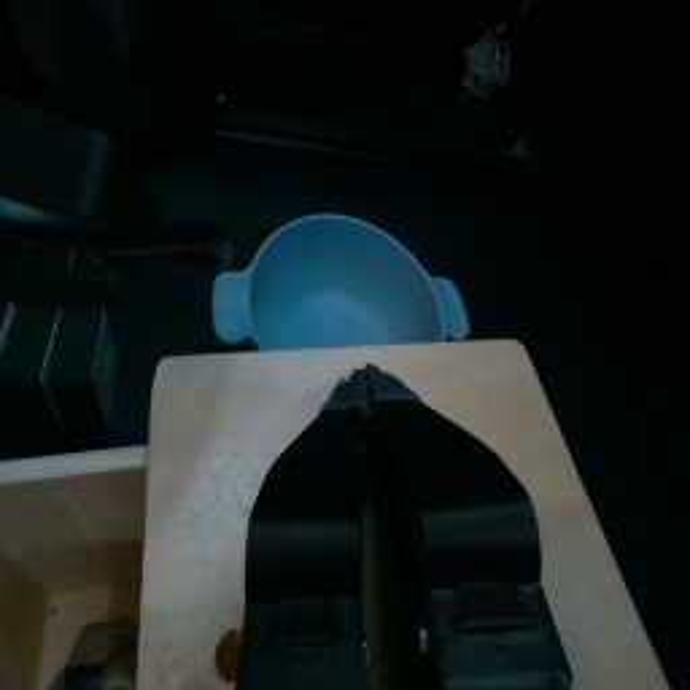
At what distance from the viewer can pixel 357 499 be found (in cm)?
7.9

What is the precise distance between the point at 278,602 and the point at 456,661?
0.098 ft

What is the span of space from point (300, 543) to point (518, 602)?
0.123 ft

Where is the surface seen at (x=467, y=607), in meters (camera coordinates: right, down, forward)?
(0.021, 0.033, 0.070)

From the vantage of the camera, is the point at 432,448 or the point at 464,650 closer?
the point at 464,650

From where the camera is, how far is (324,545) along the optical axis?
72 mm

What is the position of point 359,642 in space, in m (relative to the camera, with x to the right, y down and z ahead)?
(0.002, 0.036, 0.067)

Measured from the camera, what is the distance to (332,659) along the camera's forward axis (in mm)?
66

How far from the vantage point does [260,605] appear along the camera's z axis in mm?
72

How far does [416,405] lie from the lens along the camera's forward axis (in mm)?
111

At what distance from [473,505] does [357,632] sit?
1.00 inches

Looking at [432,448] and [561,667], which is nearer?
[561,667]

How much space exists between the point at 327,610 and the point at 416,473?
26 mm

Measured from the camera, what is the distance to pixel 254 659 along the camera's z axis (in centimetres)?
6.6

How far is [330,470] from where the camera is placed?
8.6 cm

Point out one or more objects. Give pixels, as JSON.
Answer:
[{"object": "blue-grey two-handled bowl", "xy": [335, 284]}, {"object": "pale wooden box", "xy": [233, 459]}]

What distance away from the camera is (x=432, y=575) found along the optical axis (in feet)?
0.24
